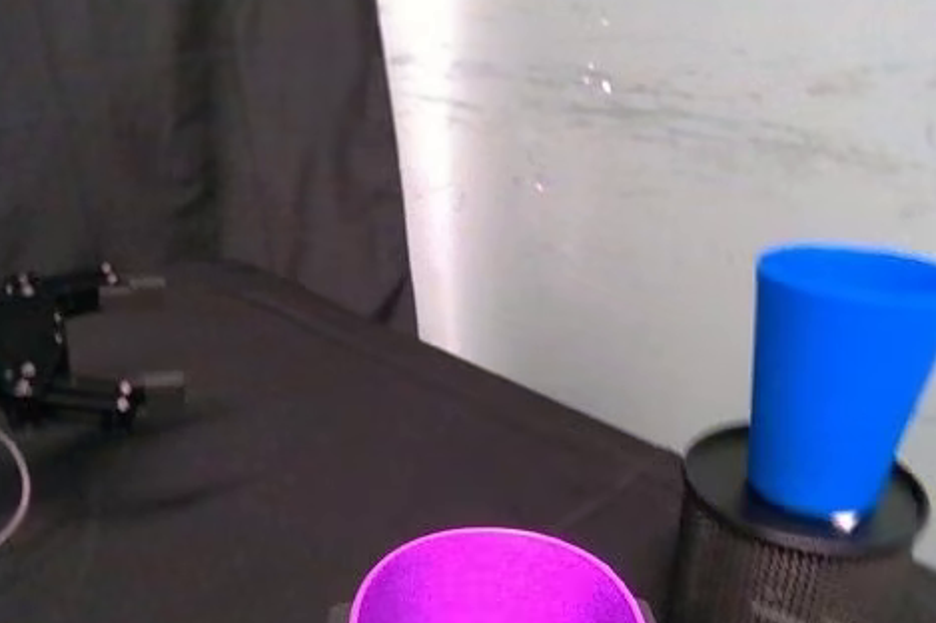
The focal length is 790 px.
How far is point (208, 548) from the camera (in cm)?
41.0
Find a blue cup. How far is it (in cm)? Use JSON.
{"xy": [853, 318], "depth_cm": 23.1}
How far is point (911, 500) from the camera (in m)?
0.275
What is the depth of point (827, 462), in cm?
25.6
